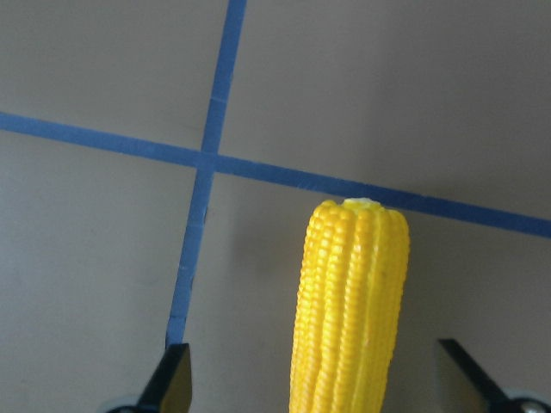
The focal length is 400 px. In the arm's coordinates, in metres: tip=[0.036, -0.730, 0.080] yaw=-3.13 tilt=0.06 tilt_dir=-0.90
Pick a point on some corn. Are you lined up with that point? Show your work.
Corn: at (356, 243)
Going straight down, the gripper lands at: (305, 322)
Gap right in the image ~ 0.023 m
Gap up in the image ~ 0.040 m
Image right, in the arm's axes = (cos(yaw), sin(yaw)) = (cos(-3.13), sin(-3.13)) = (-1.000, -0.012)
Image up, in the arm's axes = (-sin(yaw), cos(yaw)) = (0.012, -1.000)
Move = gap right * image right + gap up * image up = 0.023 * (-1.000, -0.012) + 0.040 * (0.012, -1.000) = (-0.023, -0.040) m
Target = tip + move = (0.036, -0.730) + (-0.023, -0.040) = (0.013, -0.770) m
Distance to move = sqrt((-0.023)**2 + (-0.040)**2) = 0.046 m
Lined up (within 0.02 m)? 0.046 >= 0.02, so no
